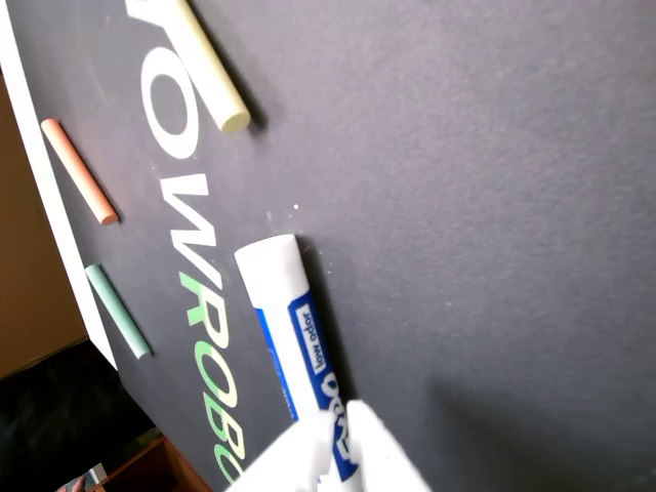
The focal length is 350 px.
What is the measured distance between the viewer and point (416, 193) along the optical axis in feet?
0.256

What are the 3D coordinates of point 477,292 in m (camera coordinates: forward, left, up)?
(0.076, -0.032, -0.009)

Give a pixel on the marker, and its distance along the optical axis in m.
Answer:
(292,318), 0.101 m

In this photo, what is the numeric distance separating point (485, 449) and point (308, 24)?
0.362 ft

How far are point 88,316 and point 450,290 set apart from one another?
377 mm

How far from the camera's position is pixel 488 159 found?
6.6 centimetres

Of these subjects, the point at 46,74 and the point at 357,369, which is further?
the point at 46,74

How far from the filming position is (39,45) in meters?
0.199

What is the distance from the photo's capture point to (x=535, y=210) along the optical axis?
64 mm

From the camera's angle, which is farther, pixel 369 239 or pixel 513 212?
pixel 369 239

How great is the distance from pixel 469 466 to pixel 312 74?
107 millimetres

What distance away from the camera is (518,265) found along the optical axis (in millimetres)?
69

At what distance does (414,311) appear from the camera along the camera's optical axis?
0.089m

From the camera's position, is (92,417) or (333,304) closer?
(333,304)

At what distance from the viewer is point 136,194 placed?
0.576 ft

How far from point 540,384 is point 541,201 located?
0.126 feet

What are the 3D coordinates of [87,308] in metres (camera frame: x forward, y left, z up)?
(0.339, 0.227, -0.054)

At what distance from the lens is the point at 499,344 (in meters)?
0.077
